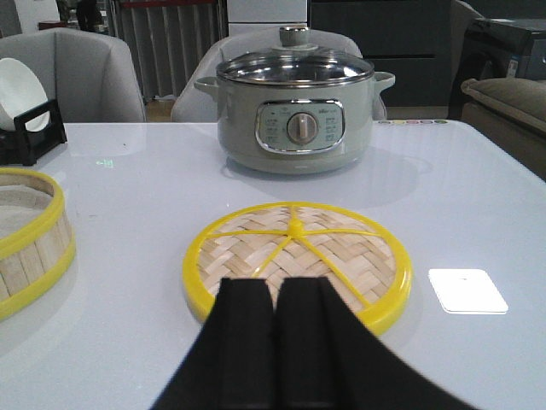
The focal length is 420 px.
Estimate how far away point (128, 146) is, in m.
0.757
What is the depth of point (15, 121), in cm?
64.6
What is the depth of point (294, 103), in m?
0.549
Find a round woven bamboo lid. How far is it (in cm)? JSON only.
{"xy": [271, 243], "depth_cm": 40.0}
